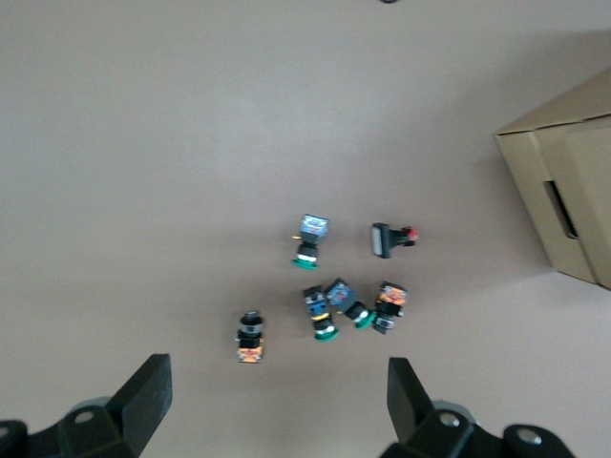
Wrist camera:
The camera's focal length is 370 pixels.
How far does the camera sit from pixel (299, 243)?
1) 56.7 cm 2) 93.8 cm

1)

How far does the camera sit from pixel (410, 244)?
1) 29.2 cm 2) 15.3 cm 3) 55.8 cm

3)

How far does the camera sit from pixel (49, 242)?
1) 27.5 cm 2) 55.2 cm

2)

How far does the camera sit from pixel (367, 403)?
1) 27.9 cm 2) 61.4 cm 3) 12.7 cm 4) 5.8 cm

2)

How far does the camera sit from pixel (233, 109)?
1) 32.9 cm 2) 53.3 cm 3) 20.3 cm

2)

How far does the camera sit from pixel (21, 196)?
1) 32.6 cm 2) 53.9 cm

2)

